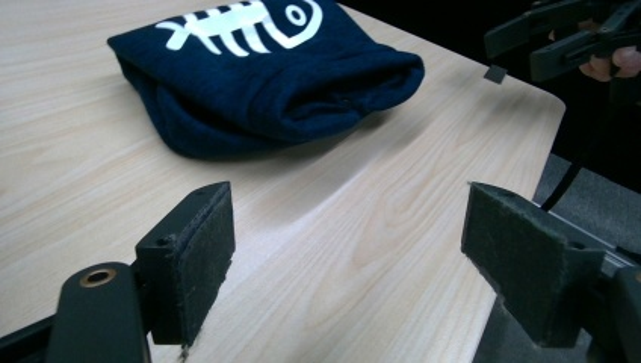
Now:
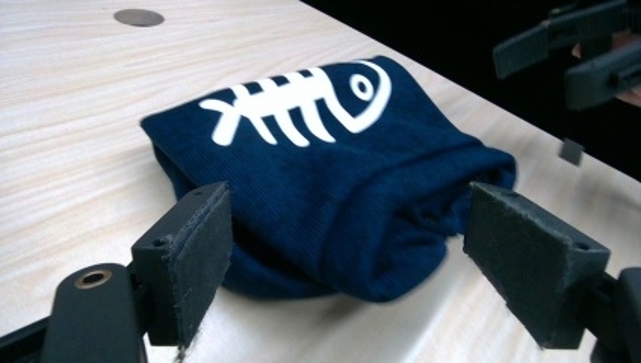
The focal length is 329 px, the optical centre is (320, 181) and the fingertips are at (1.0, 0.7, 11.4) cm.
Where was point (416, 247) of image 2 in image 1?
[329, 112]
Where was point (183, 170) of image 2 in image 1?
[143, 68]
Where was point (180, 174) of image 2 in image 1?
[142, 75]
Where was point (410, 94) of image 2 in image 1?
[340, 22]
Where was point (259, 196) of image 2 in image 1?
[202, 78]
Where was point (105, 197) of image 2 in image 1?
[84, 106]
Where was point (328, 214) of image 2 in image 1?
[255, 84]
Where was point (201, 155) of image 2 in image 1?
[156, 54]
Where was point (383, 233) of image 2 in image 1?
[294, 88]
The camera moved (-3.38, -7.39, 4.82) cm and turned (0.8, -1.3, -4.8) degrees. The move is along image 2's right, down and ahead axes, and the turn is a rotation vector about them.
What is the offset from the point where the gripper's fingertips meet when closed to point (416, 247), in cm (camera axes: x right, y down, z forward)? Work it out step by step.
Same point in image 1: (329, 112)
Lens distortion: small
With the camera's turn undone = (329, 112) rotated by (-0.8, 1.3, 4.8) degrees = (342, 118)
Parallax in y = 118 - 247 = -129 px
Pixels from centre = 118 - 181 = -63 px
Depth = (focal length * move down - pixels from centre * move ahead) / parallax = (329 * (-7.39) - (-63) * 4.82) / (-129) = (-2431.31 - (-303.66)) / (-129) = -2127.65 / (-129) = 16.5 cm
Right of the camera = (x - centre x) * depth / focal length = (416 - 320) * 16.5 / 329 = 4.8 cm
Down from the camera = (y - centre y) * depth / focal length = (247 - 181) * 16.5 / 329 = 3.3 cm
Offset = (right, down, depth) - fingertips = (4.8, 3.3, 16.5) - (1.0, 0.7, 11.4) = (3.8, 2.6, 5.1) cm
Is that point where the fingertips would close? no
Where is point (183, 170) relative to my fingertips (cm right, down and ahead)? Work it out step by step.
Same point in image 1: (143, 68)
Lens distortion: small
With the camera's turn undone = (143, 68) rotated by (-0.8, 1.3, 4.8) degrees = (163, 61)
Parallax in y = 61 - 170 = -109 px
Pixels from centre = 61 - 181 = -120 px
Depth = (focal length * move down - pixels from centre * move ahead) / parallax = (329 * (-7.39) - (-120) * 4.82) / (-109) = (-2431.31 - (-578.4)) / (-109) = -1852.91 / (-109) = 17.0 cm
Right of the camera = (x - centre x) * depth / focal length = (183 - 320) * 17.0 / 329 = -7.1 cm
Down from the camera = (y - centre y) * depth / focal length = (170 - 181) * 17.0 / 329 = -0.6 cm
Offset = (right, down, depth) - fingertips = (-7.1, -0.6, 17.0) - (1.0, 0.7, 11.4) = (-8.1, -1.3, 5.6) cm
Is that point where the fingertips would close? no
